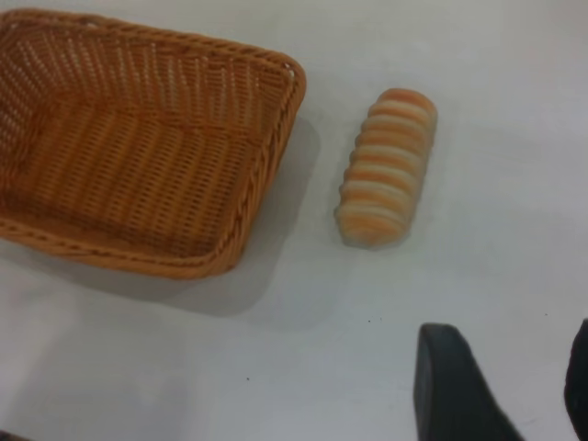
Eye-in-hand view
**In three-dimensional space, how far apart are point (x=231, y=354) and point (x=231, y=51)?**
24.6 cm

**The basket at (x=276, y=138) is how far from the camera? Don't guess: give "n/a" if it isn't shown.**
42.9 cm

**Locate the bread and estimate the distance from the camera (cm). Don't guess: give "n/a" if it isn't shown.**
(x=386, y=165), 45.1 cm

